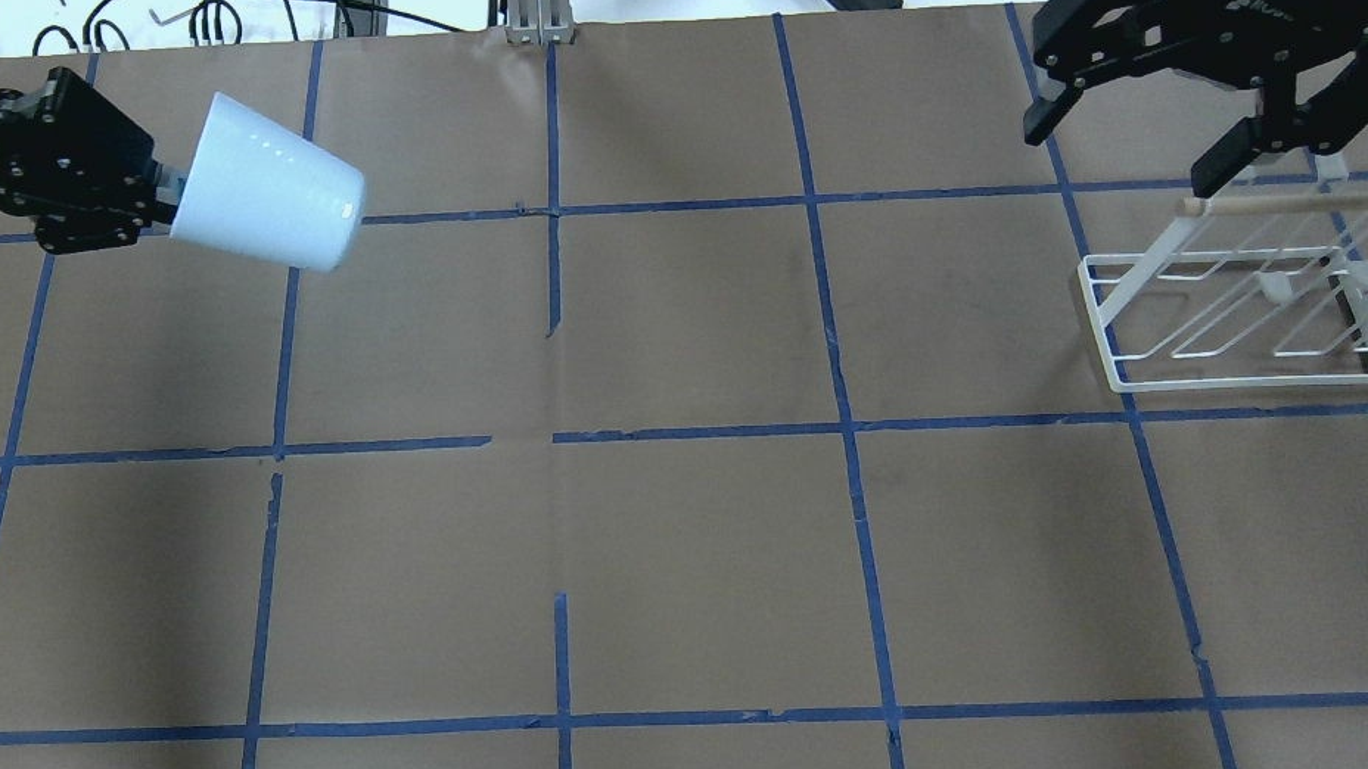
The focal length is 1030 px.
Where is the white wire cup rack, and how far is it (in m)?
(1239, 311), 0.881 m
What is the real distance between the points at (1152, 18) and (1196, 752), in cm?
54.4
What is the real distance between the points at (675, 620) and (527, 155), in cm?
48.2
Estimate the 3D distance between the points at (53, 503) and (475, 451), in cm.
36.3
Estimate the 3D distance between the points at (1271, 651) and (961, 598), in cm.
22.7
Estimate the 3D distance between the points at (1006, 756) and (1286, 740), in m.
0.20
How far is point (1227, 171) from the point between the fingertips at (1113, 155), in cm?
5.0
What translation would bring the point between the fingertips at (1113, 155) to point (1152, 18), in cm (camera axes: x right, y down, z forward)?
-1.4, -4.6, -5.5
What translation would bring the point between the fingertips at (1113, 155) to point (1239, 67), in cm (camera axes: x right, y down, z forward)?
1.6, -1.8, -7.0
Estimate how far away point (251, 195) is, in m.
0.50
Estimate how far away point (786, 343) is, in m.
0.91
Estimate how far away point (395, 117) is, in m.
1.04
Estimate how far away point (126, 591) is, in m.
0.85
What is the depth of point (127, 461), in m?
0.90
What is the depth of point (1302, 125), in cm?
47.5
